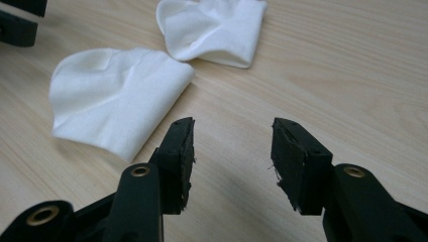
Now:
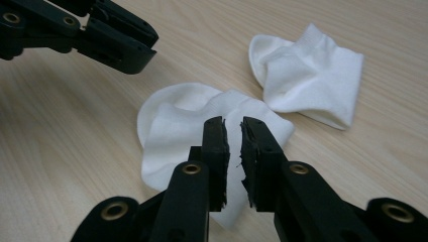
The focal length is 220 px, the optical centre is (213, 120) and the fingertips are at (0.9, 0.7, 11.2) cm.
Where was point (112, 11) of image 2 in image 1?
out of view
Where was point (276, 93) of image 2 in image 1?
[180, 45]
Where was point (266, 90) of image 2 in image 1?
[167, 42]
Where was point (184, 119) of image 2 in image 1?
[83, 73]
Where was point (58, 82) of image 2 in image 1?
out of view
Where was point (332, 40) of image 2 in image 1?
out of view
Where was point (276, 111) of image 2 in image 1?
[179, 60]
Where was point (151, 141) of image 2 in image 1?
[54, 97]
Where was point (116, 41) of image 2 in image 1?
out of view
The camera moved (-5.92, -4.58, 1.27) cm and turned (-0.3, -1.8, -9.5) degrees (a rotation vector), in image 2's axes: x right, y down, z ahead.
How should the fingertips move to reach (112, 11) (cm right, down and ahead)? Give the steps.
Match in image 1: out of view, so can't triangulate
Estimated depth ≈ 13.0 cm
Right of the camera = (x - centre x) * depth / focal length = (112 - 213) * 13.0 / 220 = -6.0 cm
Down from the camera = (y - centre y) * depth / focal length = (11 - 120) * 13.0 / 220 = -6.4 cm
From the fingertips = (right, down, depth) - fingertips = (-6.0, -6.4, 13.0) - (0.9, 0.7, 11.2) = (-6.9, -7.1, 1.8) cm
Between the fingers? no
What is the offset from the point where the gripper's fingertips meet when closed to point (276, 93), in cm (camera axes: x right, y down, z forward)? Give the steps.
Match in image 1: (180, 45)
Lens distortion: small
Without the rotation = (180, 45) rotated by (0.3, 1.8, 9.5) degrees = (200, 40)
Disparity in x = 200 - 276 = -76 px
Pixels from centre = 200 - 213 = -13 px
Depth = (focal length * move right - pixels from centre * move ahead) / disparity = (220 * (-5.92) - (-13) * 1.27) / (-76) = (-1302.4 - (-16.51)) / (-76) = -1285.89 / (-76) = 16.9 cm
Right of the camera = (x - centre x) * depth / focal length = (276 - 213) * 16.9 / 220 = 4.8 cm
Down from the camera = (y - centre y) * depth / focal length = (93 - 120) * 16.9 / 220 = -2.1 cm
From the fingertips = (right, down, depth) - fingertips = (4.8, -2.1, 16.9) - (0.9, 0.7, 11.2) = (3.9, -2.8, 5.7) cm
Between the fingers? no
